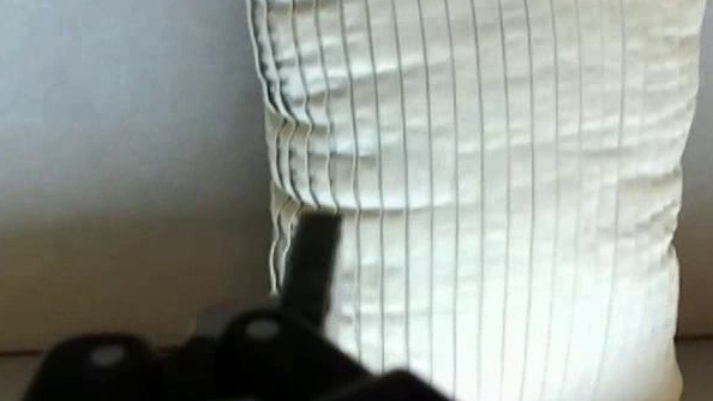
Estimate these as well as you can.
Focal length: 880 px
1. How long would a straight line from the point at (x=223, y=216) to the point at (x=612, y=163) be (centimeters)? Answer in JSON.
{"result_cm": 27.6}
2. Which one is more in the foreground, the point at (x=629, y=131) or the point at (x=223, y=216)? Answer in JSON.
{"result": "point at (x=629, y=131)"}
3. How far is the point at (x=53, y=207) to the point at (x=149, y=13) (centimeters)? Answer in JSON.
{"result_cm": 15.7}
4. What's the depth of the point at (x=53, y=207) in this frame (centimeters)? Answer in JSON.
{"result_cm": 61.3}
